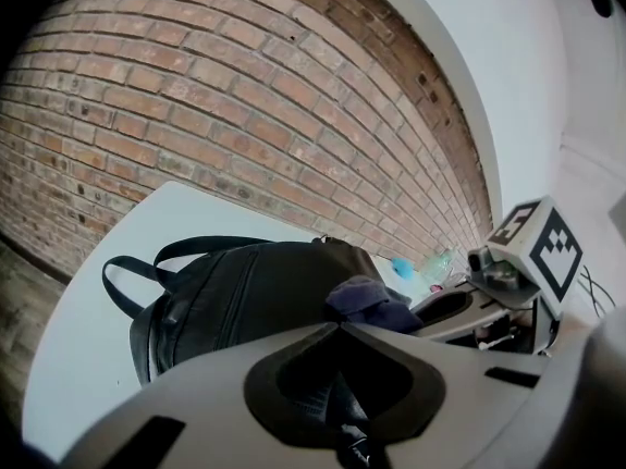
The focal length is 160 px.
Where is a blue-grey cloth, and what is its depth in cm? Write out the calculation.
Position in the image: (361, 298)
Opposite edges: (330, 293), (410, 310)
Size in pixels = √((410 − 330)² + (310 − 293)²) = 82 px
Real size ≈ 8.1 cm
Depth = focal length × real size / size in pixels = 160 × 8.1 / 82 = 15.8 cm
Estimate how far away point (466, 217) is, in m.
0.882
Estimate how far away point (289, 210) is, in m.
0.488
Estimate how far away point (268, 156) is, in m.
0.375
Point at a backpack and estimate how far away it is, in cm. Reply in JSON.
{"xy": [250, 288], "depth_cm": 17.1}
